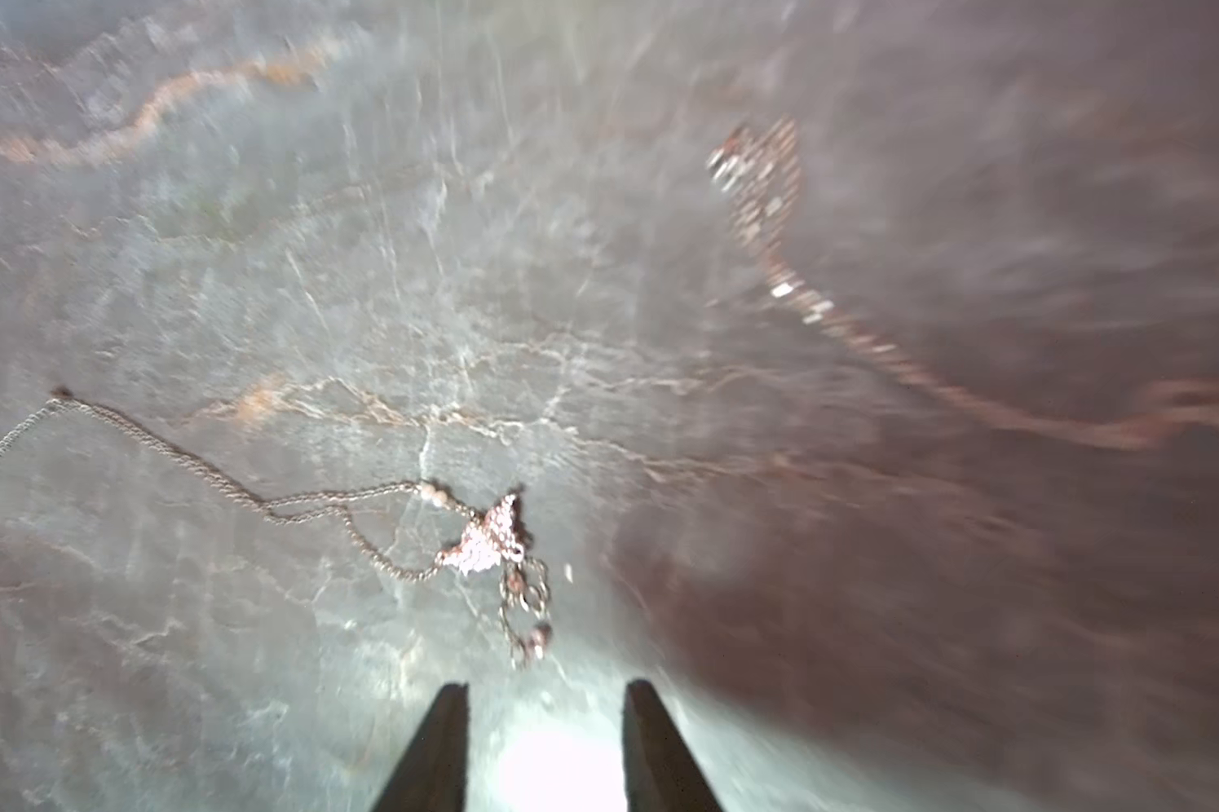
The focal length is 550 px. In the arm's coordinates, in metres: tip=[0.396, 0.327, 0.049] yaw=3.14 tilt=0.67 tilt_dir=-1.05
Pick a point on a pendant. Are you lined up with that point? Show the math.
Pendant: at (483, 544)
Going straight down, the gripper lands at: (597, 656)
Error right in the image ≈ -0.029 m
Error up in the image ≈ 0.023 m
Image right, in the arm's axes = (cos(yaw), sin(yaw)) = (cos(3.14), sin(3.14)) = (-1.000, 0.002)
Image up, in the arm's axes = (-sin(yaw), cos(yaw)) = (-0.002, -1.000)
Move = error right × image right + error up × image up = -0.029 × (-1.000, 0.002) + 0.023 × (-0.002, -1.000) = (0.029, -0.023) m
New position = tip + move = (0.396, 0.327) + (0.029, -0.023) = (0.425, 0.304) m
Length of the move = √(0.029² + (-0.023)²) = 0.037 m
Lined up (within 0.02 m)? 0.037 ≥ 0.02, so no
